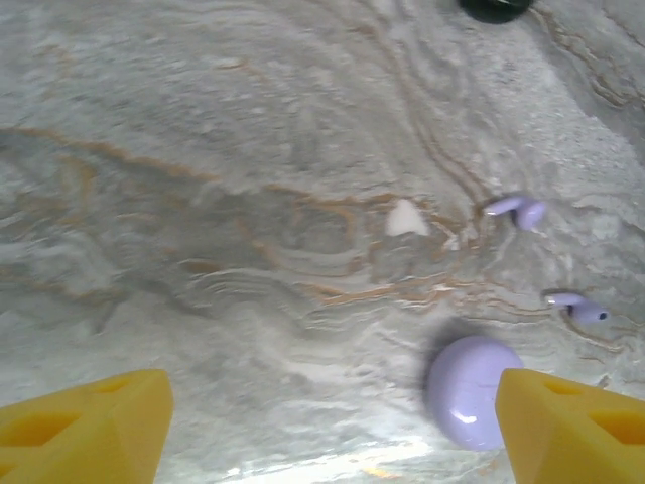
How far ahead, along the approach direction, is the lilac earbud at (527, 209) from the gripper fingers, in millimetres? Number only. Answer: 118
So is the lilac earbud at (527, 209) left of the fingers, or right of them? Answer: right
